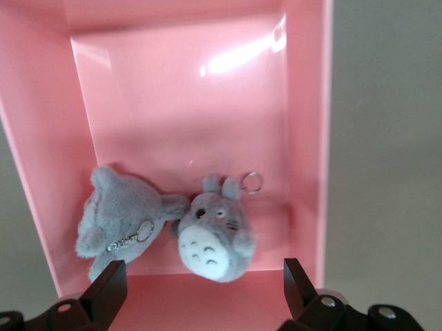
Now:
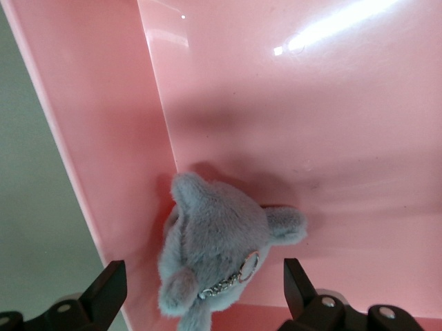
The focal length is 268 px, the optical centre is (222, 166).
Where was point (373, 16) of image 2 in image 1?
[222, 76]
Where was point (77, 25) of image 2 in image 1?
[27, 64]
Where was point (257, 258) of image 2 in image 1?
[152, 226]
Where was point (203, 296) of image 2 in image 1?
[109, 249]
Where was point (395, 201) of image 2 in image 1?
[245, 189]
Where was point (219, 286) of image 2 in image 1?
[122, 241]
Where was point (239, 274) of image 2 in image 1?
[137, 235]
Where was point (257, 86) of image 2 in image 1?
[156, 111]
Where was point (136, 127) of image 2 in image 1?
[67, 133]
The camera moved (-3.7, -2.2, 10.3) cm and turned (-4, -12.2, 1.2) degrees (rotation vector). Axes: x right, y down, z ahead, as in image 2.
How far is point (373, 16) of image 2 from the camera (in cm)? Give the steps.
Match in image 1: (222, 76)
Lens distortion: small
Corrected for the turn = (222, 76) rotated by (4, 12.2, -1.2) degrees = (279, 52)
Disparity in x = 279 − 373 = -94 px
Pixels from centre = 279 − 222 = 57 px
Depth = (focal length × move right − pixels from centre × move ahead) ÷ disparity = (268 × (-3.7) − 57 × 10.3) ÷ (-94) = (-991.6 − 587.1) ÷ (-94) = -1578.7 ÷ (-94) = 16.8 cm
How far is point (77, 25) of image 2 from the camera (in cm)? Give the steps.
Match in image 1: (27, 64)
Lens distortion: small
Corrected for the turn = (27, 64) rotated by (4, 12.2, -1.2) degrees = (98, 59)
Disparity in y = 59 − 25 = 34 px
Pixels from centre = 59 − 166 = -107 px
Depth = (focal length × move down − pixels from centre × move ahead) ÷ disparity = (268 × (-2.2) − (-107) × 10.3) ÷ 34 = (-589.6 − (-1102.1)) ÷ 34 = 512.5 ÷ 34 = 15.1 cm
